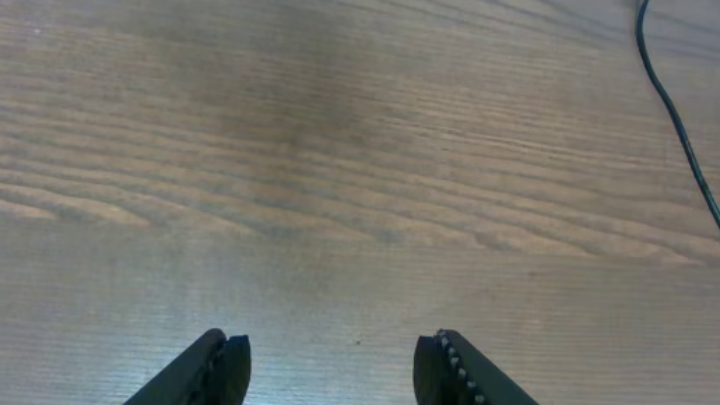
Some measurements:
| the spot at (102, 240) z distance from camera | 29.6 centimetres |
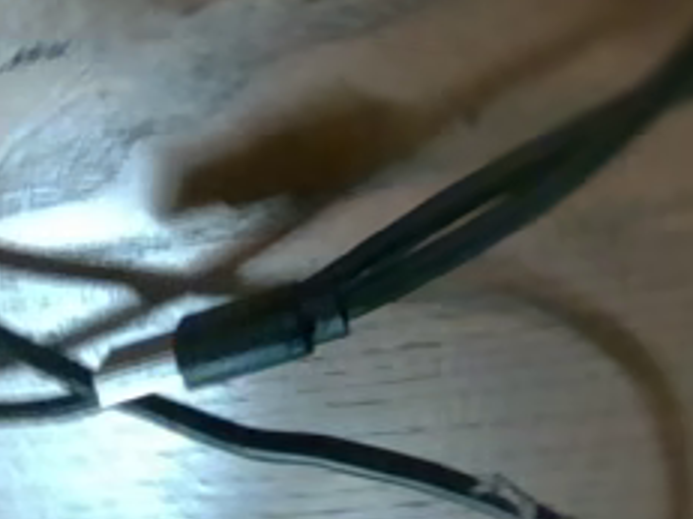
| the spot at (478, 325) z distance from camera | 16.6 centimetres |
